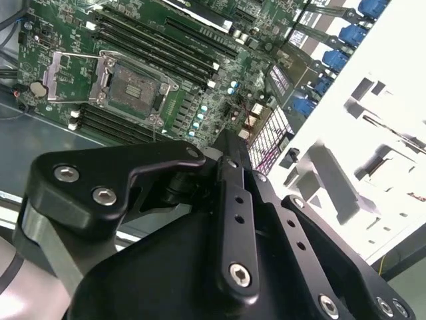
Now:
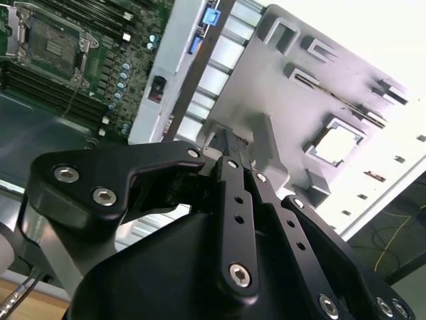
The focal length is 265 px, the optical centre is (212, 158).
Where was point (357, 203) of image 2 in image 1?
[399, 220]
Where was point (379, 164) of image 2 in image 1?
[422, 187]
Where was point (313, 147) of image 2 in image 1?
[368, 175]
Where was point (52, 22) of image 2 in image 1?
[135, 68]
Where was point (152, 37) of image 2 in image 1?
[233, 82]
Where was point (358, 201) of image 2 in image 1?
[400, 219]
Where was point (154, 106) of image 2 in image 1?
[282, 171]
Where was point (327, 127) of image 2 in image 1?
[383, 158]
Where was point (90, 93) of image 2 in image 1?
[163, 131]
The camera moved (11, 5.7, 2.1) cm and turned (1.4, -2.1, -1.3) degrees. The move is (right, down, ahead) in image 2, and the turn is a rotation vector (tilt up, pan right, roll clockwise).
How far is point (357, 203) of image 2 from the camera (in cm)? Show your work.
Match in image 1: (399, 220)
Lens distortion: small
With the camera's turn undone = (399, 220) rotated by (-1.4, 2.1, 1.3) degrees = (414, 233)
Parallax in x = 414 - 357 = 57 px
Pixels from centre = 414 - 212 = 202 px
Depth = (focal length * move right - pixels from centre * move ahead) / parallax = (265 * 11 - 202 * 2.1) / 57 = (2915 - 424.2) / 57 = 2490.8 / 57 = 43.7 cm
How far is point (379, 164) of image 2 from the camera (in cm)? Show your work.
Match in image 1: (422, 187)
Lens distortion: too large to triangulate
Depth: about 39.6 cm
